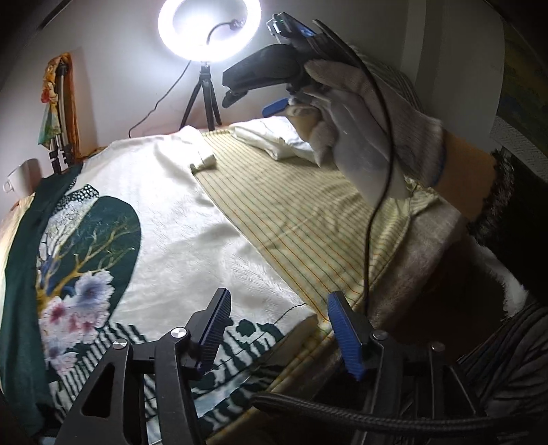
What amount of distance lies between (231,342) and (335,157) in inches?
6.47

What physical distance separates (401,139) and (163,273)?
22.6 centimetres

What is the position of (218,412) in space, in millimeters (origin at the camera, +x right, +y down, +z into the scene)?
(-34, 104, 88)

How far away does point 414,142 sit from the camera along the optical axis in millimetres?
128

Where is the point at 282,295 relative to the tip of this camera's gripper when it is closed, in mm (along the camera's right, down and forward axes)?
(5, 6, 13)

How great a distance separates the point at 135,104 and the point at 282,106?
448mm

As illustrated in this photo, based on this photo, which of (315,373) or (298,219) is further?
(298,219)

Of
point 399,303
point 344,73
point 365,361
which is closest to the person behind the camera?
point 365,361

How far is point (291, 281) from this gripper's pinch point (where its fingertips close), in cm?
4.8

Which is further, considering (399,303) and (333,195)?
(333,195)

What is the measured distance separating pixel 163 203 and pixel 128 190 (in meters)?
0.087

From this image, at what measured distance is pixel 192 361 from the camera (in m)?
0.064

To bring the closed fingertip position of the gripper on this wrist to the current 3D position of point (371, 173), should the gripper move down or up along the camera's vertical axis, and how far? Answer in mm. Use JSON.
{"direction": "up", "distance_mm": 84}

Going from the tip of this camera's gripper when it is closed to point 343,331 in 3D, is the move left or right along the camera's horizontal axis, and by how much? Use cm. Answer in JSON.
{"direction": "right", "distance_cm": 3.2}

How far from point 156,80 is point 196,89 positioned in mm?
121

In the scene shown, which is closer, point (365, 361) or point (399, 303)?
point (365, 361)

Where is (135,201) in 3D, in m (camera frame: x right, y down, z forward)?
(-0.188, -0.048, 0.233)

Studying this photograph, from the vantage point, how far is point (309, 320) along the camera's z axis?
0.127 m

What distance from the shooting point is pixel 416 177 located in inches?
5.60

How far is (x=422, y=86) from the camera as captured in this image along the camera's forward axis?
0.755 m

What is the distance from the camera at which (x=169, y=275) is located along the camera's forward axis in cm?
16.0

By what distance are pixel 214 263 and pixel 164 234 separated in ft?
0.230

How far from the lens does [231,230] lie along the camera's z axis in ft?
0.669

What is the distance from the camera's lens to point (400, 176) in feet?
0.457

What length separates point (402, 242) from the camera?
0.232 meters

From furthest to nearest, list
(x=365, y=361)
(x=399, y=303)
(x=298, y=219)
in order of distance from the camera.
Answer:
(x=298, y=219), (x=399, y=303), (x=365, y=361)

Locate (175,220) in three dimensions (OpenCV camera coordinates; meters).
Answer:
(-0.110, -0.018, 0.212)
